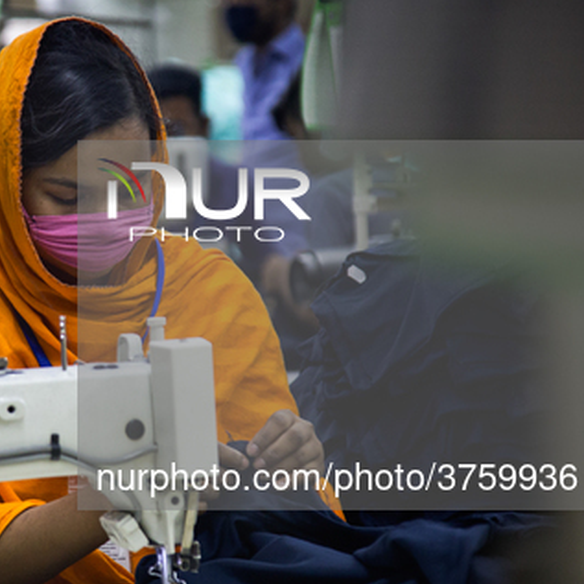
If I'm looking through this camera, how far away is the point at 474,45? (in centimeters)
129.8
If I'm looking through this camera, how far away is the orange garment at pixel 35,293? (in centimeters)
204.8
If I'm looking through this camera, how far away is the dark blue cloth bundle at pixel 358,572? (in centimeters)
164.4
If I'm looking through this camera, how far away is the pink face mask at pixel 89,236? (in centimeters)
199.9
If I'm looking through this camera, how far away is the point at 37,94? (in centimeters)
203.2
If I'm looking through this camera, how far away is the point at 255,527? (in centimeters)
177.9
